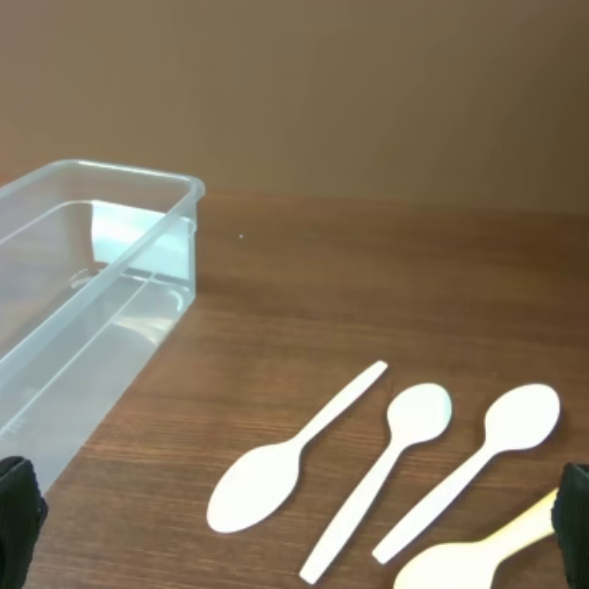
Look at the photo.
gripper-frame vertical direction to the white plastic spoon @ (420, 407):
down
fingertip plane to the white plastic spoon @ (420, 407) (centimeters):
21.8
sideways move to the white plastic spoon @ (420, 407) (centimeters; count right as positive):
+8.0
